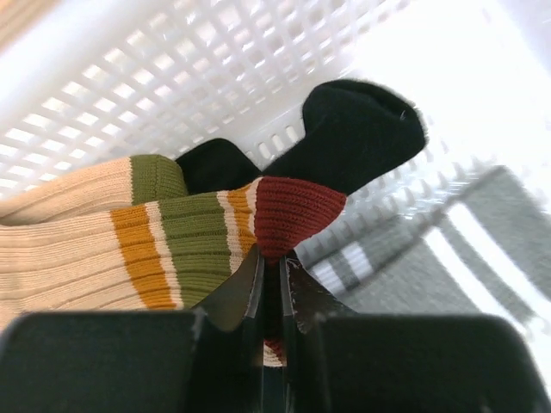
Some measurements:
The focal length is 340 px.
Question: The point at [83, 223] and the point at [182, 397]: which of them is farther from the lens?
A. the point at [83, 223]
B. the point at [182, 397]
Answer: A

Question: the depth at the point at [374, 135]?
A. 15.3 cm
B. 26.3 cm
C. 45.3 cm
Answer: A

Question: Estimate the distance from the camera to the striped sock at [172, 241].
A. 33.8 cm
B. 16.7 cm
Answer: B

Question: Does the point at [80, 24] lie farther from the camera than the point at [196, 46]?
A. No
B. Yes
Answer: A

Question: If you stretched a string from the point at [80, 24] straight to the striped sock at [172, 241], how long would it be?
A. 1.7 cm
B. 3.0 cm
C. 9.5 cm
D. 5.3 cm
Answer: C

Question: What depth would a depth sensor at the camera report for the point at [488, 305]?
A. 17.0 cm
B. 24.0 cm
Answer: A

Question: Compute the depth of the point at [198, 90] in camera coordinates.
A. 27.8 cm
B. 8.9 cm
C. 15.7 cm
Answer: C

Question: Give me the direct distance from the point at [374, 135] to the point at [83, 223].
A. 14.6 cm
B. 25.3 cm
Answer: A

